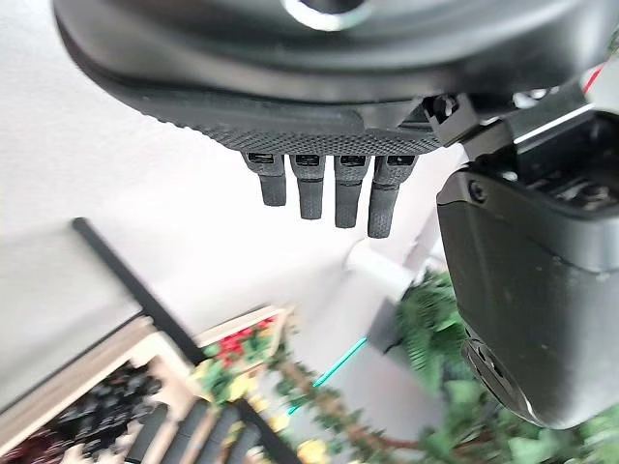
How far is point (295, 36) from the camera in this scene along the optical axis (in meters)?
0.042

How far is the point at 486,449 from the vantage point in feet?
3.169

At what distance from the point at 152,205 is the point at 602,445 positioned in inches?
52.98

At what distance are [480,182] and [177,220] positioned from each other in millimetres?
861

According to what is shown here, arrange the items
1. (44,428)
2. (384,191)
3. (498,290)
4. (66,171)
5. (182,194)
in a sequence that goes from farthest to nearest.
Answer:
(182,194) → (66,171) → (44,428) → (384,191) → (498,290)

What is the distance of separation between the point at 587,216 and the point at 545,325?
28mm

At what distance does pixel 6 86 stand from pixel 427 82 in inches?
25.84

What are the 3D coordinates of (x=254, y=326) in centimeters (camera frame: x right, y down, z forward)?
(-25.9, 32.1, 111.8)

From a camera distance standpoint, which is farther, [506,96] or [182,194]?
[182,194]

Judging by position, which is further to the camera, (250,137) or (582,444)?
(582,444)

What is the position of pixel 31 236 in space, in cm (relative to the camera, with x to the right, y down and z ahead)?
(-55.2, -1.0, 55.5)

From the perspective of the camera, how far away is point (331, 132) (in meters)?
0.066

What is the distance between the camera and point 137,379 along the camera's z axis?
457 mm

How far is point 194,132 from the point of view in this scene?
0.718 metres

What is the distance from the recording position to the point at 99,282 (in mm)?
711

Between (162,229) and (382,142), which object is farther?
(162,229)

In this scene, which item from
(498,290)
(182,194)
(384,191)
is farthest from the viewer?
(182,194)

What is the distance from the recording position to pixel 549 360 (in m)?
0.067

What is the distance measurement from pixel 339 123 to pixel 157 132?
72.5 cm

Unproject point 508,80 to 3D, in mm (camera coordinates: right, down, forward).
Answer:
(30, -26, 47)

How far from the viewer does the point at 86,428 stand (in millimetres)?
407

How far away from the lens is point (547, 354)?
67 millimetres

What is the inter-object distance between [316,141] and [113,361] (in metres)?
0.452
